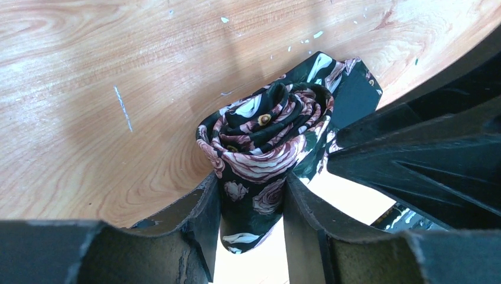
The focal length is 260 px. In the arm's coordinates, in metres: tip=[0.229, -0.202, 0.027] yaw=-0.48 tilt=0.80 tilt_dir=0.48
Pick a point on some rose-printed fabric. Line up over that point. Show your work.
Rose-printed fabric: at (266, 137)
Where the gripper would land: (235, 163)
Gap right in the image ≈ -0.004 m
Gap up in the image ≈ 0.026 m
Image right, in the arm's axes = (cos(yaw), sin(yaw)) = (cos(-0.48), sin(-0.48)) = (0.887, -0.462)
Image up, in the arm's axes = (-sin(yaw), cos(yaw)) = (0.462, 0.887)
Move = gap right * image right + gap up * image up = -0.004 * (0.887, -0.462) + 0.026 * (0.462, 0.887) = (0.008, 0.025) m
Target = tip + move = (0.229, -0.202) + (0.008, 0.025) = (0.237, -0.177) m
Length of the move = sqrt(0.008^2 + 0.025^2) = 0.026 m
Already lined up (within 0.02 m)? 0.026 >= 0.02, so no
